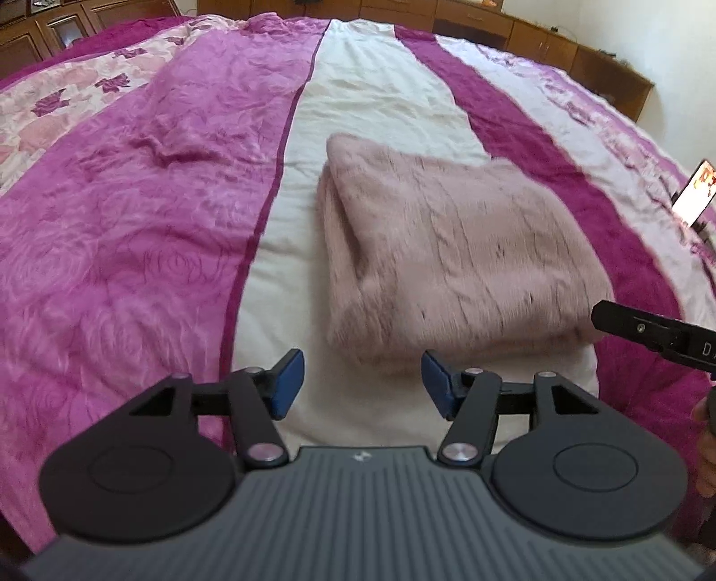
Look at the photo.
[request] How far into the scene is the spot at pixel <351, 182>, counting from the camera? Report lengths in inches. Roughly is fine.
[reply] about 9 in
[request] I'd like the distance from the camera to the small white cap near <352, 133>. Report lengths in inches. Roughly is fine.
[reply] There isn't a small white cap in this view.
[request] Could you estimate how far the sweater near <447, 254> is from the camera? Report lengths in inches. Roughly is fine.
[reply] about 9 in
